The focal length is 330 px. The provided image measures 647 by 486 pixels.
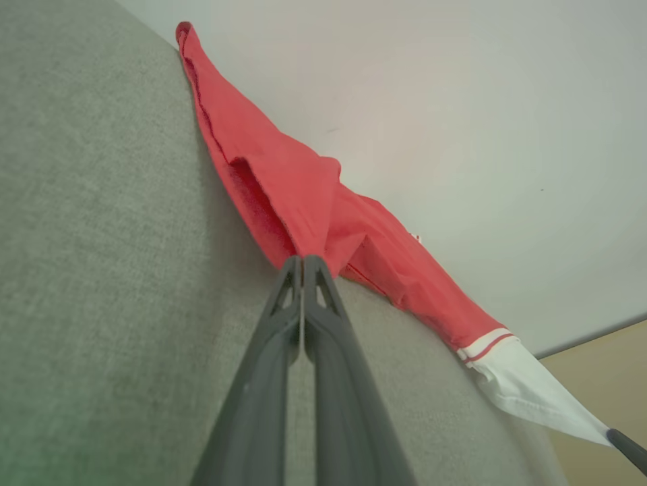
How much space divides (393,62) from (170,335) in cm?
45.6

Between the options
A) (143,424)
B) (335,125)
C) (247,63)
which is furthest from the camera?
(335,125)

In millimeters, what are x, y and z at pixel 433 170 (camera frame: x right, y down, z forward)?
(187, -123, 579)

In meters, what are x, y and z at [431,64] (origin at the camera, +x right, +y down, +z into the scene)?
(0.143, -0.236, 0.452)

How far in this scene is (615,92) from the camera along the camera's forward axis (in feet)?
1.69

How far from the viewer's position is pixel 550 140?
56.4cm

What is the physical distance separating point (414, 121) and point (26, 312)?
52.3 centimetres

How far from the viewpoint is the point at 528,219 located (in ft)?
2.29

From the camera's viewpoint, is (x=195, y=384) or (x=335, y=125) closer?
(x=195, y=384)

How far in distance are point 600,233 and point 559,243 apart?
8.8cm

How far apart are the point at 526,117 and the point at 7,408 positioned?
642 mm

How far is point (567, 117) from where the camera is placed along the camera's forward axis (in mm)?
537

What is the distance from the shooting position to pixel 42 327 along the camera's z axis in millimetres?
73

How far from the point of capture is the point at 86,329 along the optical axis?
0.08 metres

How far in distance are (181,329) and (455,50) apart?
489 mm

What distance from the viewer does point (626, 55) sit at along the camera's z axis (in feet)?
1.56

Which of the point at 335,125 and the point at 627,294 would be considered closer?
the point at 335,125

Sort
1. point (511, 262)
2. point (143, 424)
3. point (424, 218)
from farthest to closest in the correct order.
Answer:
1. point (511, 262)
2. point (424, 218)
3. point (143, 424)

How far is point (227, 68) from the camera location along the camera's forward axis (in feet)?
1.37

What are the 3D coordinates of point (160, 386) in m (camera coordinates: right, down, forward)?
(-0.047, 0.041, 0.088)

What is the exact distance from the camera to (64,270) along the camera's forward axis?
8.3 cm

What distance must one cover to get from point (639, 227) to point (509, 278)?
0.28 meters
